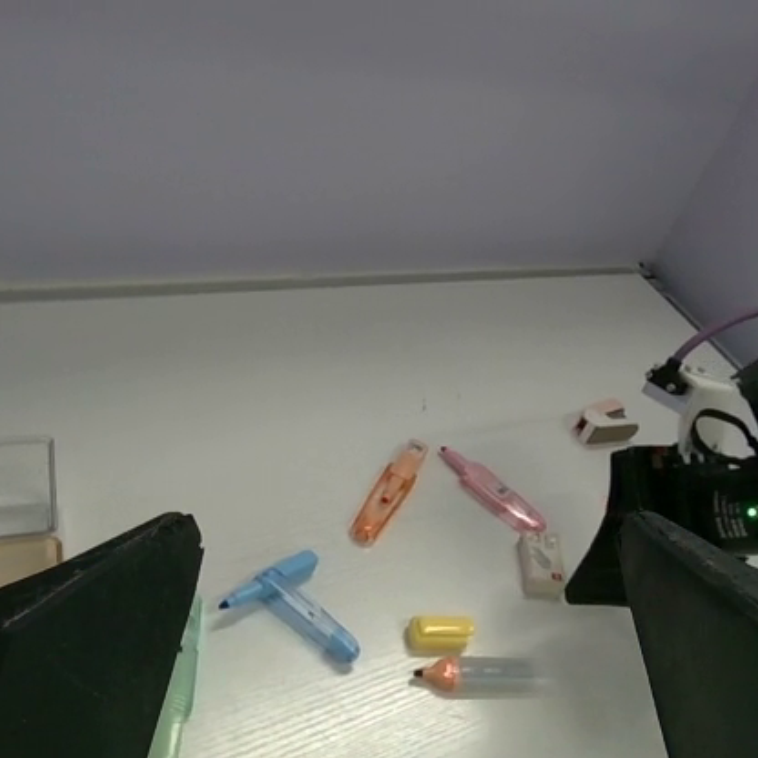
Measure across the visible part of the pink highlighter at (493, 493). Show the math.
Physical span ≈ 11.1 cm
Edge pixels: (440, 448), (537, 530)
Apparent span = √((537 - 440)² + (530 - 448)²) = 127 px
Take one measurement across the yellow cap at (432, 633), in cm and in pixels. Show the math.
Physical span ≈ 4.6 cm
Edge pixels: (407, 633), (472, 633)
Apparent span = 472 - 407 = 65 px
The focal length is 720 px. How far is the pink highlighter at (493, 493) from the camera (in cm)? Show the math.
Depth = focal length × physical span / apparent span = 720 × 11.1 / 127 = 62.9 cm
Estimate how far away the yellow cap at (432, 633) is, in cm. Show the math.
Depth = focal length × physical span / apparent span = 720 × 4.6 / 65 = 51.0 cm
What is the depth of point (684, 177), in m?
0.955
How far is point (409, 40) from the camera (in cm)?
65.2
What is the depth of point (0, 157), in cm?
57.1
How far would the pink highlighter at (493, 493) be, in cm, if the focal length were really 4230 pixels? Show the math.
Depth = focal length × physical span / apparent span = 4230 × 11.1 / 127 = 369.7 cm
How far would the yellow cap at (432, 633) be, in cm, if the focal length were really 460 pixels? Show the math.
Depth = focal length × physical span / apparent span = 460 × 4.6 / 65 = 32.6 cm
